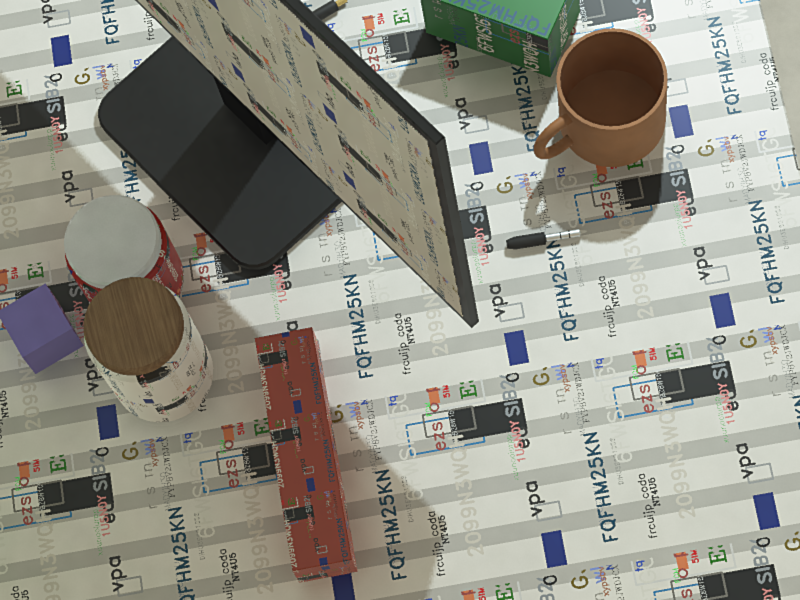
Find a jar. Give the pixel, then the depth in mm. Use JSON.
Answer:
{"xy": [119, 246], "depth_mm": 1952}

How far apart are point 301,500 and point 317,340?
15.2cm

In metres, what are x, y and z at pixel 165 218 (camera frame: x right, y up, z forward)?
(-0.202, 0.070, 2.070)

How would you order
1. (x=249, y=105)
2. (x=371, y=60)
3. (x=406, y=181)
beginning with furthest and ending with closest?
(x=371, y=60), (x=249, y=105), (x=406, y=181)

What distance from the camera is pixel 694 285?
6.587 feet

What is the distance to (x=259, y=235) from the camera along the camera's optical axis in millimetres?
2046

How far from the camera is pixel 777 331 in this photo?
1.988 meters

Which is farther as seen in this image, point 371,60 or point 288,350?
point 371,60

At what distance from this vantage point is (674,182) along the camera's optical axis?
2.039 metres

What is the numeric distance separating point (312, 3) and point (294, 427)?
40.5cm

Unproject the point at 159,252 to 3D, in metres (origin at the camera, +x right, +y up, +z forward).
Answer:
(-0.196, 0.039, 1.960)

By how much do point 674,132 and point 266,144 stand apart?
351 millimetres

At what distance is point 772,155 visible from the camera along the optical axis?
80.28 inches

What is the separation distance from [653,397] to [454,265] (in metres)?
0.294

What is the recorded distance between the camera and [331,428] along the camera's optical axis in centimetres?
197.4

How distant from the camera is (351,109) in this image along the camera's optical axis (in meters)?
1.652

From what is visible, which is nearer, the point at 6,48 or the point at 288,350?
the point at 288,350

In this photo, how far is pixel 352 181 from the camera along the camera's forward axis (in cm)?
183.4

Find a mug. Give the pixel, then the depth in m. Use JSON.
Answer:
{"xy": [608, 99], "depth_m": 2.065}
